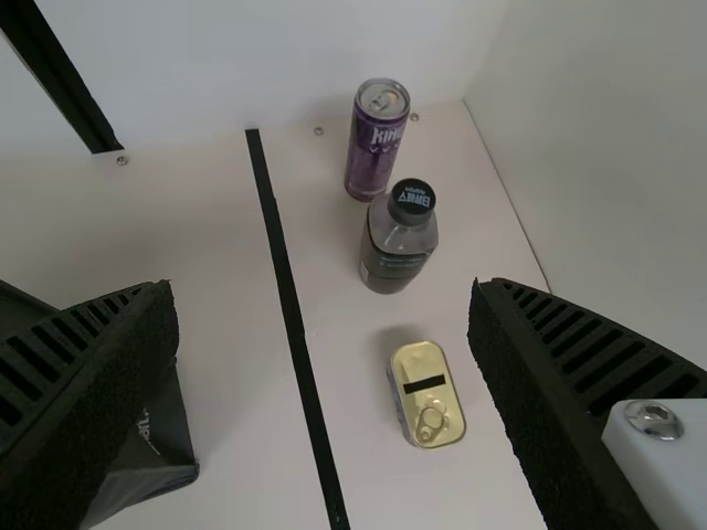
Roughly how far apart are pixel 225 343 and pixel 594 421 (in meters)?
0.443

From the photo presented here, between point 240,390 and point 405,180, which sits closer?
point 405,180

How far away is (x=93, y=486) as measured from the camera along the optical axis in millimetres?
77

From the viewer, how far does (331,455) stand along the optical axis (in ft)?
1.422

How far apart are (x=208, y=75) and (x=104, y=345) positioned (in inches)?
19.06

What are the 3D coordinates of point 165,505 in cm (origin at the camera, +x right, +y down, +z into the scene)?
(-17.8, 22.7, 40.4)

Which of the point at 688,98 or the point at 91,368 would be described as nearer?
the point at 91,368

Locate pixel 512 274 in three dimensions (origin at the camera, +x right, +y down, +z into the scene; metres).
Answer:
(0.194, 0.012, 0.533)

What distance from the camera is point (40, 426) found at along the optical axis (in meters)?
0.066

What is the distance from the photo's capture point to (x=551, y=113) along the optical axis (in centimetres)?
47.1

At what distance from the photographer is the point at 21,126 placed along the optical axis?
48.8 centimetres

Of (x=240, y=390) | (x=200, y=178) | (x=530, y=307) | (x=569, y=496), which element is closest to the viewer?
(x=569, y=496)

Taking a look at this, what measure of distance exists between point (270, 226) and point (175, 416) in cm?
23.5

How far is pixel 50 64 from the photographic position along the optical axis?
432mm

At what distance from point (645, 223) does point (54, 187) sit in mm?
648

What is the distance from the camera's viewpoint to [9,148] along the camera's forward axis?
51.1 centimetres

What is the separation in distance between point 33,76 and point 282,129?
0.275 meters

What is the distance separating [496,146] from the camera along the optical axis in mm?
585

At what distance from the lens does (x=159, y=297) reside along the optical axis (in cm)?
10.6

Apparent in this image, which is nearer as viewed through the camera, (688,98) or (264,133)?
(688,98)

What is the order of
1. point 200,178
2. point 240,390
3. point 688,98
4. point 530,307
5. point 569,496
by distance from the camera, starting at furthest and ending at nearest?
point 200,178
point 240,390
point 688,98
point 530,307
point 569,496

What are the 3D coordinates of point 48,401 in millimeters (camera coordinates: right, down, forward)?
(-50, 22, 70)

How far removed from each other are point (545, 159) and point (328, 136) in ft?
0.911
